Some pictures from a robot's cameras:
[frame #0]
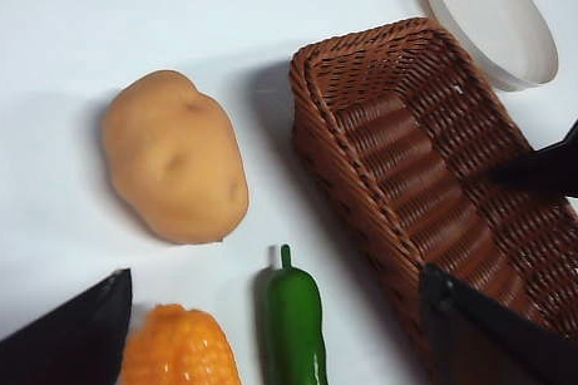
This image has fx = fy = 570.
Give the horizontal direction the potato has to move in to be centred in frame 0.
right

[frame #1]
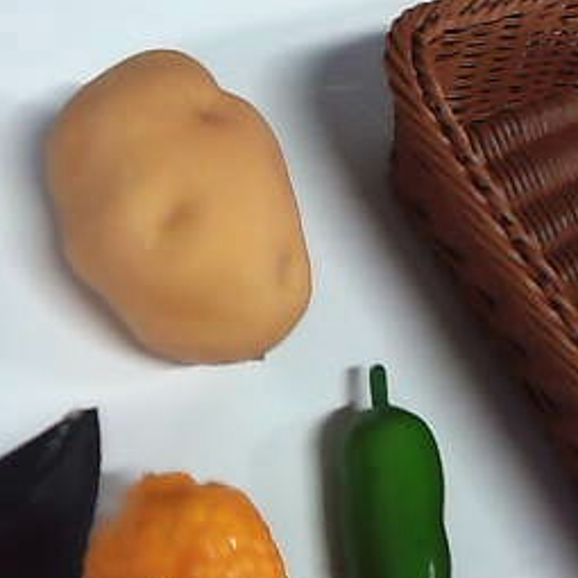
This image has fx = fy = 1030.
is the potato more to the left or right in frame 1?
left

